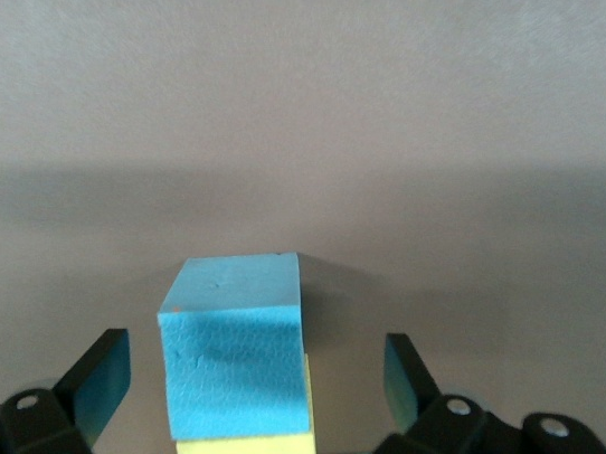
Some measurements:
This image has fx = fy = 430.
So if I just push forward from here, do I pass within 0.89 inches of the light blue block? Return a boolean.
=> true
